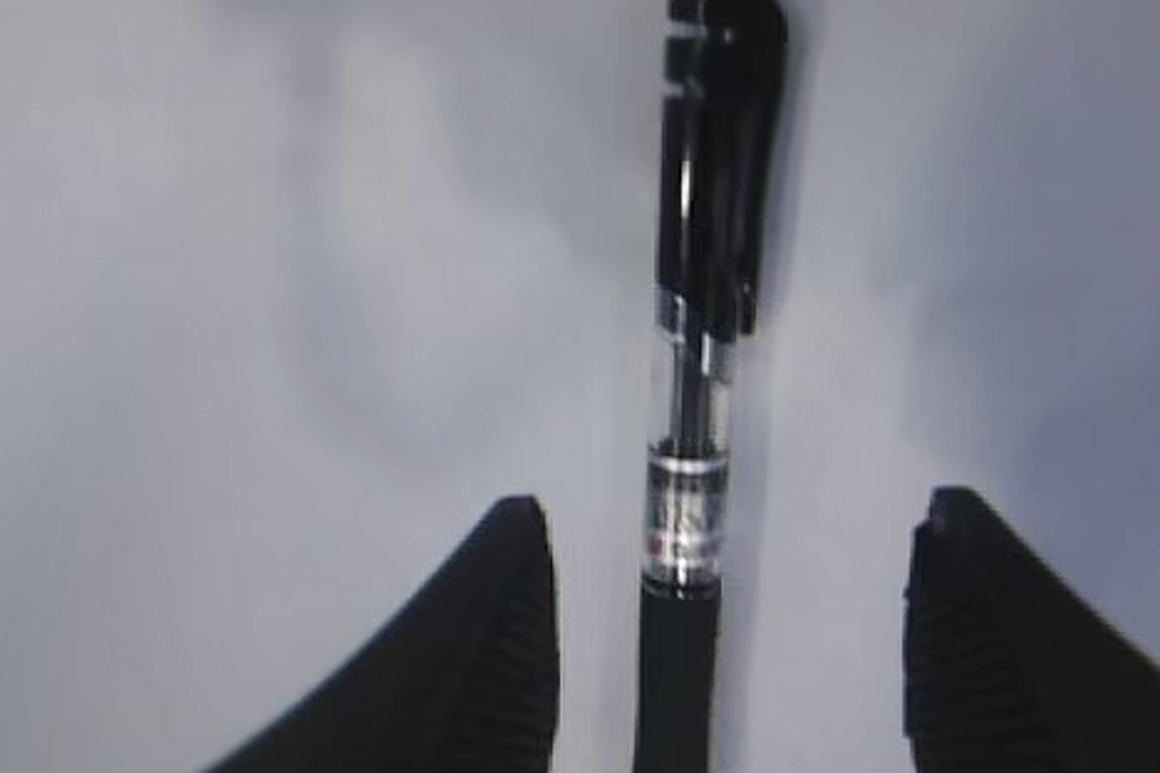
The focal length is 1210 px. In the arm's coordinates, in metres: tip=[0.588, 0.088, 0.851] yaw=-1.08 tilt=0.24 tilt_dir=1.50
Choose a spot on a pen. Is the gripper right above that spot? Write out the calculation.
Pen: at (700, 471)
Where the gripper would land: (794, 334)
Gap right in the picture ≈ -0.012 m
Gap up in the picture ≈ -0.016 m
Picture right, in the arm's axes = (cos(yaw), sin(yaw)) = (cos(-1.08), sin(-1.08)) = (0.471, -0.882)
Picture up, in the arm's axes = (-sin(yaw), cos(yaw)) = (0.882, 0.471)
Move = gap right × picture right + gap up × picture up = -0.012 × (0.471, -0.882) + (-0.016) × (0.882, 0.471) = (-0.020, 0.003) m
Goal = tip + move = (0.588, 0.088) + (-0.020, 0.003) = (0.568, 0.091) m
Length of the move = √((-0.020)² + 0.003²) = 0.02022 m
Lined up (within 0.02 m)? 0.02022 ≥ 0.02, so no
